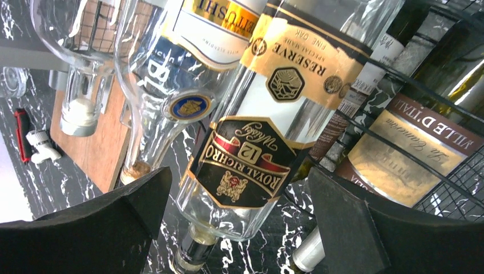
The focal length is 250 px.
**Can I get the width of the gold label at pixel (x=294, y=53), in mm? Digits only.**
40

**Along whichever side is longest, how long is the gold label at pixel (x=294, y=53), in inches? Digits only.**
2.3

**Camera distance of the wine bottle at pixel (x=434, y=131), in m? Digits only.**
0.179

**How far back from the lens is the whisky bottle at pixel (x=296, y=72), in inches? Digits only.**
5.2

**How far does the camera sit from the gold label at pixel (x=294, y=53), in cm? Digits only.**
12.8

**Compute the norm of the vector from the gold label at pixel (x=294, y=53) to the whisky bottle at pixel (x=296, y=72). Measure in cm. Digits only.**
1.0

